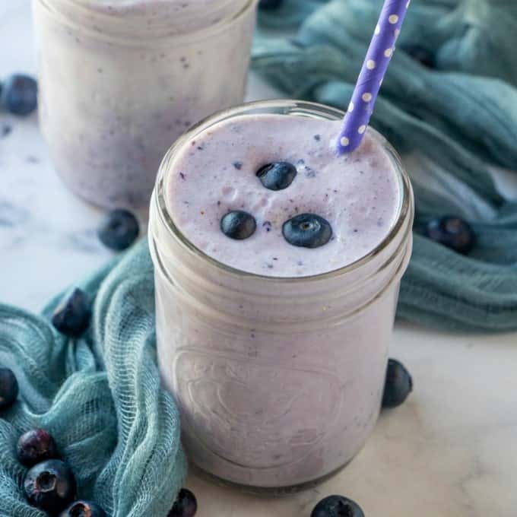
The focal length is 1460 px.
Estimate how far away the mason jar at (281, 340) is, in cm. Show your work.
Edges: (281, 99), (281, 486)
Actual size ≈ 12.4 cm
Size in the image = 486 − 99 = 387 px
Distance = focal length × actual size ÷ size in the image = 1460 × 12.4 ÷ 387 = 46.8 cm
